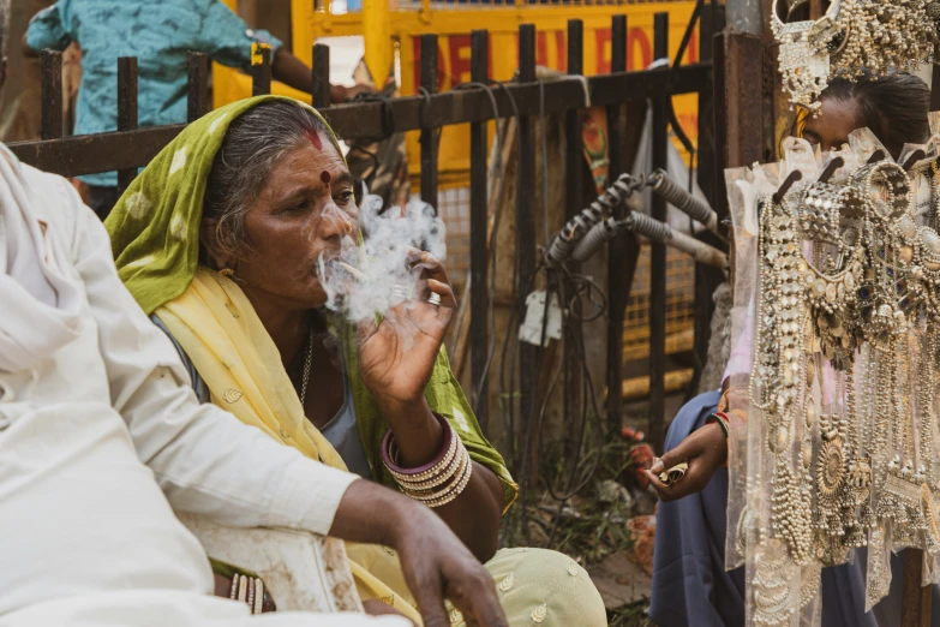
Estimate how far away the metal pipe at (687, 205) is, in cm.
496.5
